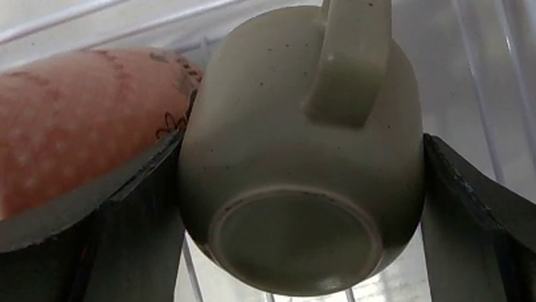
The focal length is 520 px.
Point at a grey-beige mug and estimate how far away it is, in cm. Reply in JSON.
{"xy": [301, 156], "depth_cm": 10.4}
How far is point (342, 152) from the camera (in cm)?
10.5
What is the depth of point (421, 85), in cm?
19.3
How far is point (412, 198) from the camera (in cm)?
11.5
